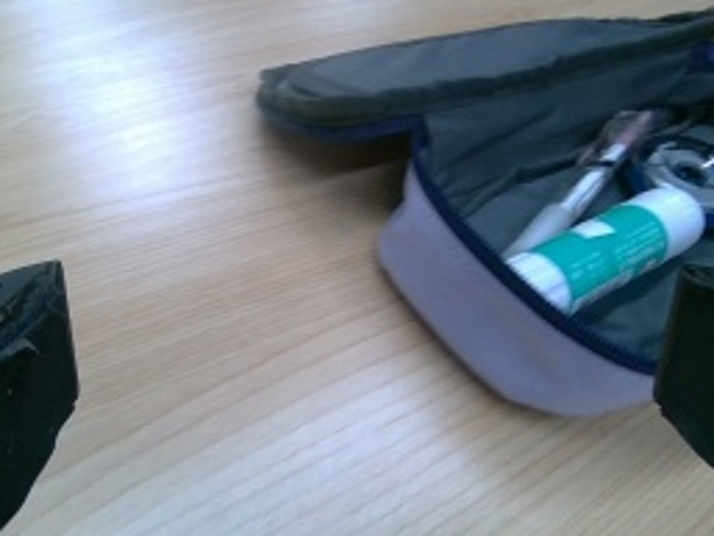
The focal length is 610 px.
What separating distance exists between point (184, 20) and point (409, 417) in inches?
10.26

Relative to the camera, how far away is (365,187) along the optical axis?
0.258 m

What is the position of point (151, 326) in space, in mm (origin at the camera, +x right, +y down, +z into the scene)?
(-68, 19, 193)

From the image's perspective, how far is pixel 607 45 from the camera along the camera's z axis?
26.1 centimetres

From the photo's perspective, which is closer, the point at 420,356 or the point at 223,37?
the point at 420,356

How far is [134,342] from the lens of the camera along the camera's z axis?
0.189m

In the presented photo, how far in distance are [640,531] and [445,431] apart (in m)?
0.059

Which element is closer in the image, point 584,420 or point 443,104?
point 584,420

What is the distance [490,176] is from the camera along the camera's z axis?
0.848 ft

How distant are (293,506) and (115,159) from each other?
0.530 ft

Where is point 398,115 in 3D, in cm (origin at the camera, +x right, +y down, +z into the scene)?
(1.5, -5.6, 22.5)

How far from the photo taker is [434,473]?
0.177 meters

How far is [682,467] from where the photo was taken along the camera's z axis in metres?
0.192

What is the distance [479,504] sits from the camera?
0.173m

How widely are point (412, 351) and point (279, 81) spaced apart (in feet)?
0.469

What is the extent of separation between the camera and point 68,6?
32.5cm

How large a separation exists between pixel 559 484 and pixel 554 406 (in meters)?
0.022

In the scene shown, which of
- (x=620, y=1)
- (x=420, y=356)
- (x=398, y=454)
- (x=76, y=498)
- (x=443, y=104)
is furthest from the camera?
(x=620, y=1)

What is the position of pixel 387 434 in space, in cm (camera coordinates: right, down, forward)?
(0.9, 5.0, 18.2)

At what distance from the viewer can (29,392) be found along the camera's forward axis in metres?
0.073

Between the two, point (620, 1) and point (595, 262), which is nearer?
point (595, 262)

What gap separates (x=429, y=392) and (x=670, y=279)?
102 mm

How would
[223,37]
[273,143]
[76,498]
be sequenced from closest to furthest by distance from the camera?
[76,498], [273,143], [223,37]
